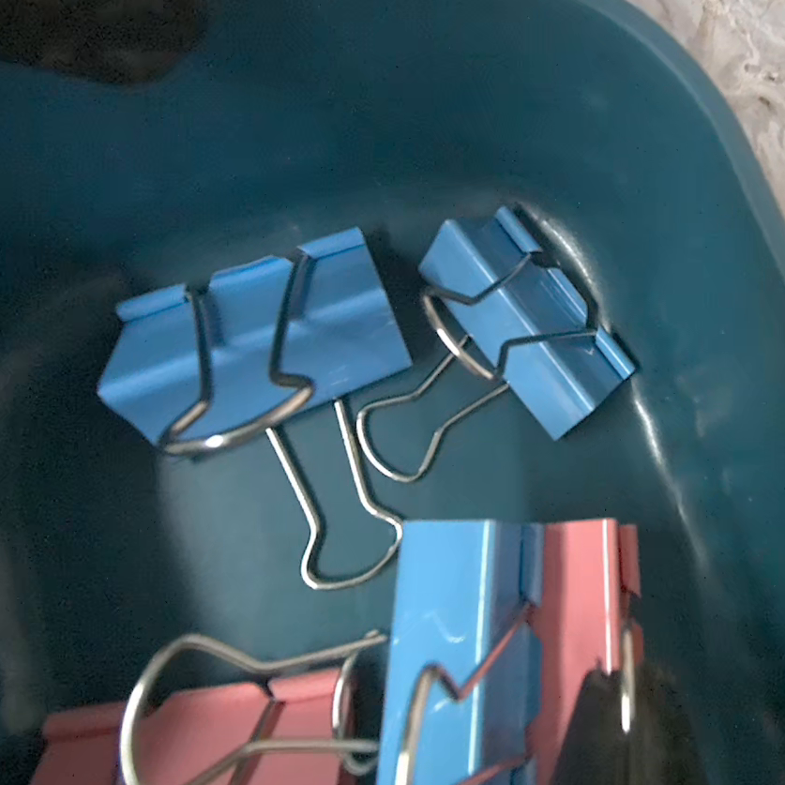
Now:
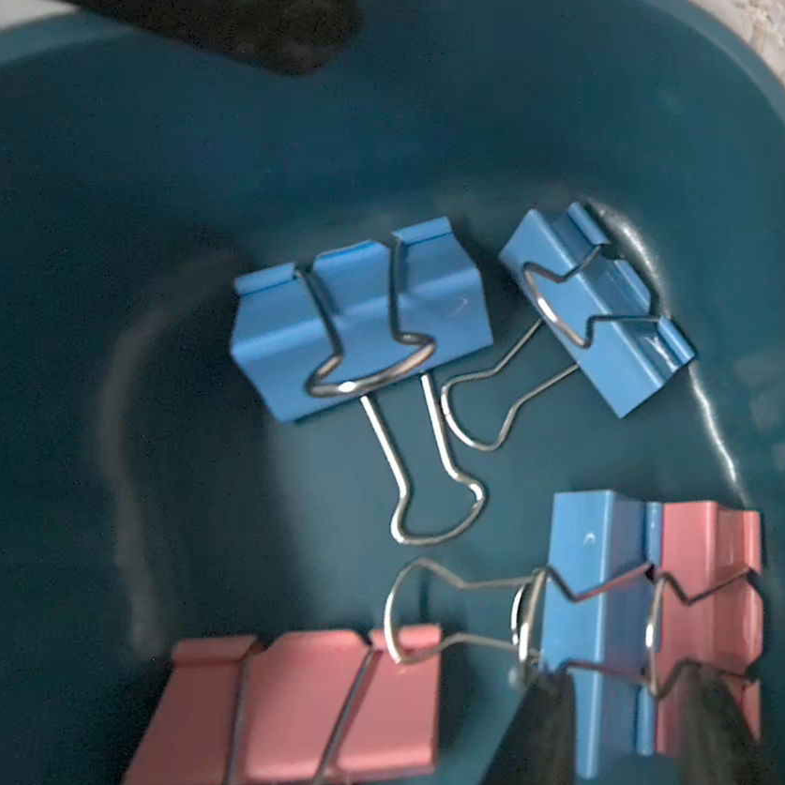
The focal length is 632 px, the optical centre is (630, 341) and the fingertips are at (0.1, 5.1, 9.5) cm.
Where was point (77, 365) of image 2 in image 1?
out of view
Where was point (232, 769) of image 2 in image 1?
out of view
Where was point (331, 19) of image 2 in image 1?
[164, 19]
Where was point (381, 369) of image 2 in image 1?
[253, 417]
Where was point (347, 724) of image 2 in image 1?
out of view
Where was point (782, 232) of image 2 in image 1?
[716, 240]
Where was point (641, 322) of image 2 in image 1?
[574, 337]
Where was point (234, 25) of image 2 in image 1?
[38, 32]
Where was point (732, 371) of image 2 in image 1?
[675, 386]
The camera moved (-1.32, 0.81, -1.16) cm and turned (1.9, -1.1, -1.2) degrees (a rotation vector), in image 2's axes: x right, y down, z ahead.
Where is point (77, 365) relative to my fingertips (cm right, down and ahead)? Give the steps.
Match in image 1: out of view, so can't triangulate
Depth by eye ~ 12.7 cm
Right of the camera = (x - centre x) * depth / focal length = (77 - 630) * 12.7 / 632 = -11.1 cm
Down from the camera = (y - centre y) * depth / focal length = (365 - 341) * 12.7 / 632 = 0.5 cm
From the fingertips = (right, down, depth) - fingertips = (-11.1, 0.5, 12.7) - (0.1, 5.1, 9.5) = (-11.2, -4.6, 3.2) cm
Between the fingers? no
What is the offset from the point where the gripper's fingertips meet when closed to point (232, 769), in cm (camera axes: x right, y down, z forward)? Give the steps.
Match in image 1: out of view, so can't triangulate
Depth by eye ~ 11.1 cm
Right of the camera ~ -7.0 cm
Down from the camera ~ 7.0 cm
From the fingertips = (right, down, depth) - fingertips = (-7.0, 7.0, 11.1) - (0.1, 5.1, 9.5) = (-7.1, 1.9, 1.6) cm
Between the fingers? no
